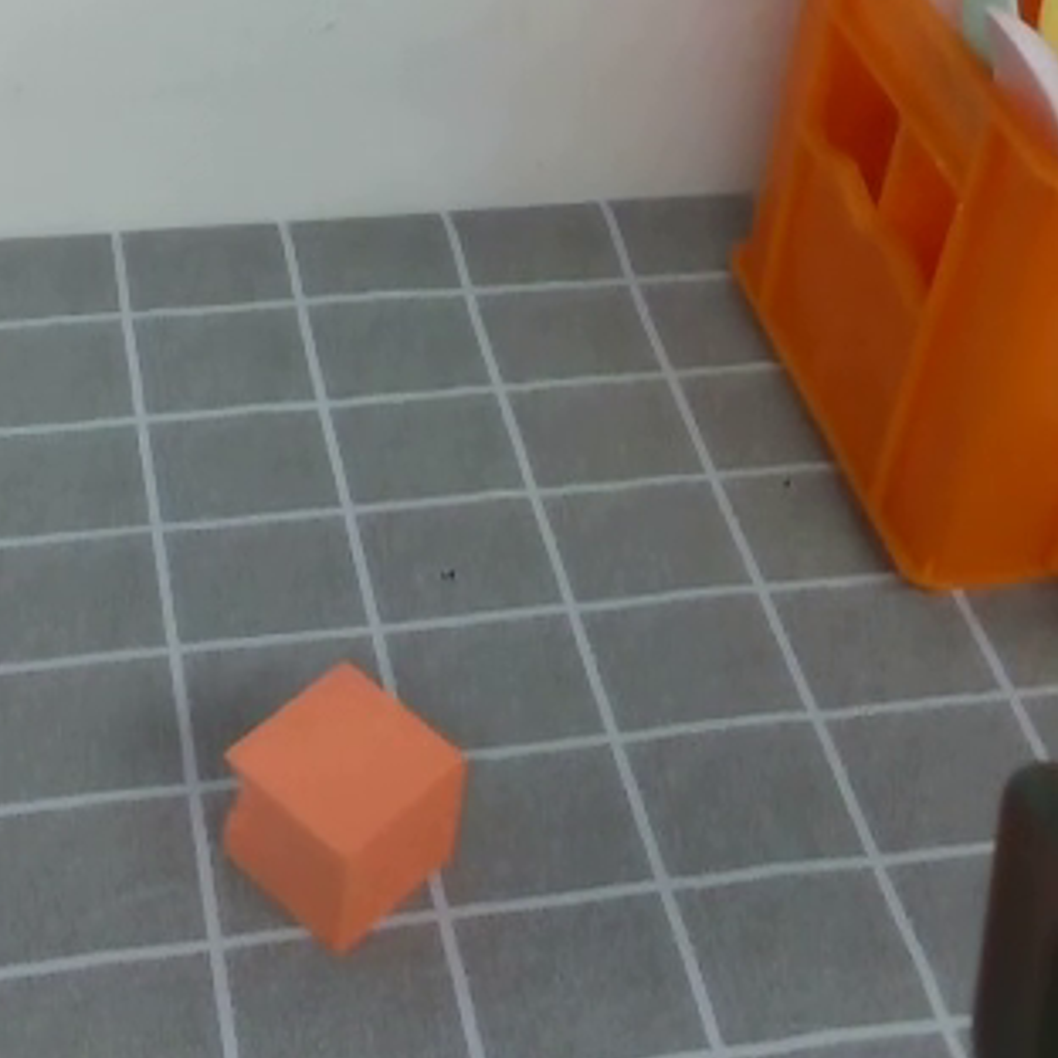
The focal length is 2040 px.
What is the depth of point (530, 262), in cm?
61.7
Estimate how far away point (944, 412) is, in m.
0.496
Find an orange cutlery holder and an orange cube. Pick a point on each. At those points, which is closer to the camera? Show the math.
Orange cutlery holder: at (1049, 384), depth ≈ 47.4 cm
Orange cube: at (347, 808), depth ≈ 42.2 cm
Comparison: 42.2 < 47.4
Answer: orange cube
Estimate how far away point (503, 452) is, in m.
0.556
